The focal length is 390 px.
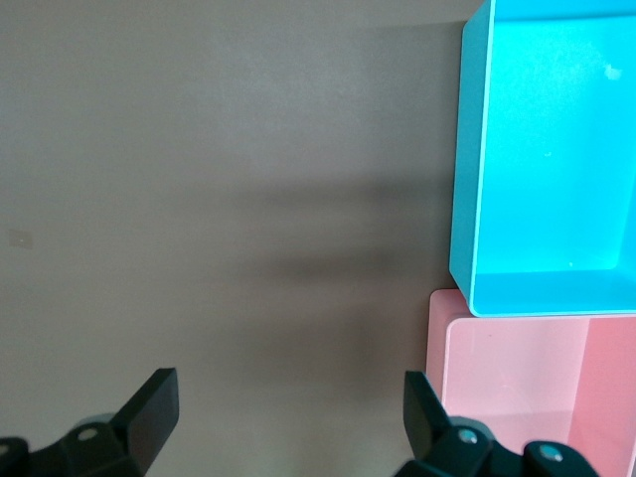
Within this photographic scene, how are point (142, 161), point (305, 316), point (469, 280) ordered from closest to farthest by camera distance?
point (469, 280), point (142, 161), point (305, 316)

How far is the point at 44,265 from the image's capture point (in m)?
0.500

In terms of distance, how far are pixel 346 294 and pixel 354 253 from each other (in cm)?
5.7

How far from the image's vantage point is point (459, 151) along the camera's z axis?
44.4 centimetres

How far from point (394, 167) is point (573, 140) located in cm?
21.6

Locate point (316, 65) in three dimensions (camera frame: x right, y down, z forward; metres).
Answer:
(-0.005, -0.199, 0.435)

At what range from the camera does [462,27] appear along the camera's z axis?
424 mm

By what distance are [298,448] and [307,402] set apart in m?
0.084

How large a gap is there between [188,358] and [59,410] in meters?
0.220

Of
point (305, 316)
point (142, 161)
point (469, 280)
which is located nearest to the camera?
point (469, 280)

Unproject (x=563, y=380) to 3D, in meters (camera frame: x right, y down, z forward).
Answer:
(0.347, 0.200, 0.542)

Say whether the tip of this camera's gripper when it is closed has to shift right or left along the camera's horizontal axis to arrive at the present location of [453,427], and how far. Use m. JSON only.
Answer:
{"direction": "right", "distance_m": 0.049}

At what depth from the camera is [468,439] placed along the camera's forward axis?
4.02 inches

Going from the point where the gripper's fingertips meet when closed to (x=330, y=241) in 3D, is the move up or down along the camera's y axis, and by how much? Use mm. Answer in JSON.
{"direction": "up", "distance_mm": 57}

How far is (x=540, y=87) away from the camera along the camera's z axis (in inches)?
17.26

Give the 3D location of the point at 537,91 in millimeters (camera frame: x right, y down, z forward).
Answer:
(250, -171, 440)

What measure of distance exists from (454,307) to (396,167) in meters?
0.179

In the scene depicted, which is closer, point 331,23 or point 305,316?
point 331,23

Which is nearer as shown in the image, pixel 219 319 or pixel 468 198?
pixel 468 198

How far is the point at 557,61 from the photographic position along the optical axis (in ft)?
1.412

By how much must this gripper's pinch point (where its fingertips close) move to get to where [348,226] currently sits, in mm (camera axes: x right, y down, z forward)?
(46, -77, 320)

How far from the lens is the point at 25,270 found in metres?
0.502

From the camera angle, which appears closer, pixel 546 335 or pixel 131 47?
pixel 131 47

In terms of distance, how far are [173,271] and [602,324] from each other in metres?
0.567

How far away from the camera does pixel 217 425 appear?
1.858ft

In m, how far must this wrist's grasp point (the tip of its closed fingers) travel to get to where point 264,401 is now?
0.433

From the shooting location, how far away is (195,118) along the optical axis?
450mm
